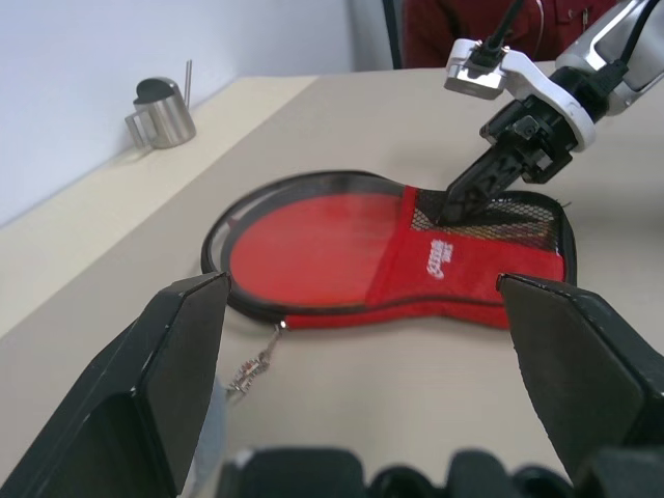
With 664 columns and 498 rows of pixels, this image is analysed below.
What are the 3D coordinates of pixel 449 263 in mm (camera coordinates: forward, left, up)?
(311, -88, -7)

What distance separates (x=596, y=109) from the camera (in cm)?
28.3

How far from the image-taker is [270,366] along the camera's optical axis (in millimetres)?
282

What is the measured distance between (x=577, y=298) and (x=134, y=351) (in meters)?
0.078

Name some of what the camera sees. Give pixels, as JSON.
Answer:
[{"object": "chain", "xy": [254, 363]}]

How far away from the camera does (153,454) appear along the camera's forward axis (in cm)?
6.2

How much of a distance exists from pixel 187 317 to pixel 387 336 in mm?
224

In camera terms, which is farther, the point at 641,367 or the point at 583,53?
the point at 583,53

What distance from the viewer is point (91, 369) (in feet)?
0.201

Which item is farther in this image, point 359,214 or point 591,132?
point 359,214

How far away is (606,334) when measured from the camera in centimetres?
6.7

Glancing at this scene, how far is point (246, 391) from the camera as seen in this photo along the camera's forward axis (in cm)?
27.0

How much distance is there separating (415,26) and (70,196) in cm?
84.9

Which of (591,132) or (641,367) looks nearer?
(641,367)

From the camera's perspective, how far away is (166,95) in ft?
2.229

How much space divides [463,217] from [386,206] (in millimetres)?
78

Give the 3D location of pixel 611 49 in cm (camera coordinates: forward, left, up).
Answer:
(27.1, -18.7, 13.9)

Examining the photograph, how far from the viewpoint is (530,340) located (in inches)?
3.53
